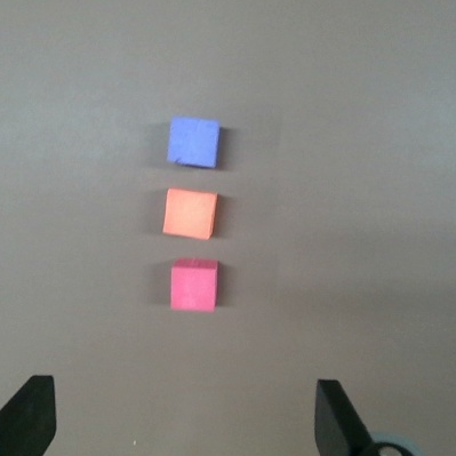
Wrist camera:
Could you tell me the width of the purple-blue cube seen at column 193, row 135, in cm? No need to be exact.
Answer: Approximately 6 centimeters.
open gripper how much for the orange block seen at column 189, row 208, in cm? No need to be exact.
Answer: Close to 6 centimeters.
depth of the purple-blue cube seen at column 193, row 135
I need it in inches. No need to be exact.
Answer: Maybe 22 inches.
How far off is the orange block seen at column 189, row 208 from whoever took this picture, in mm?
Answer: 585 millimeters, roughly.
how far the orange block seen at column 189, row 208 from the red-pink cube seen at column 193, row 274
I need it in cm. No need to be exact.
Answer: 9 centimeters
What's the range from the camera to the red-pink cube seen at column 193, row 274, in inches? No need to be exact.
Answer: It's about 24 inches away.
